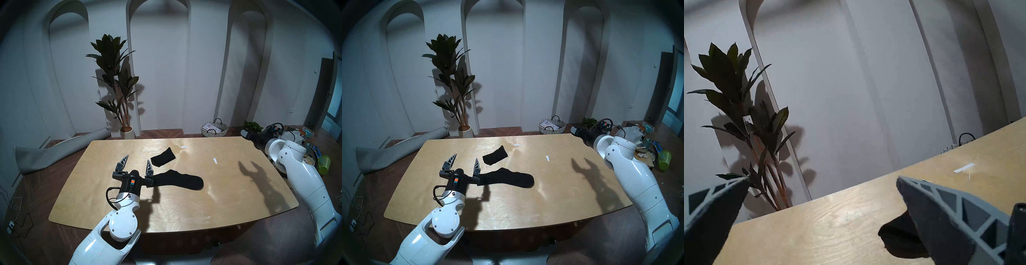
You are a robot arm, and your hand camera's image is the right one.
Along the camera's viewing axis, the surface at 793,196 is 65.6 in out.
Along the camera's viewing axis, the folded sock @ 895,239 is 10.8 in out.
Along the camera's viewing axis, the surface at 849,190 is 19.5 in out.
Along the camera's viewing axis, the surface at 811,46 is 67.9 in out.
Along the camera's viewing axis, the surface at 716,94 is 47.9 in out.
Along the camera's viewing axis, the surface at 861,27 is 63.0 in out.
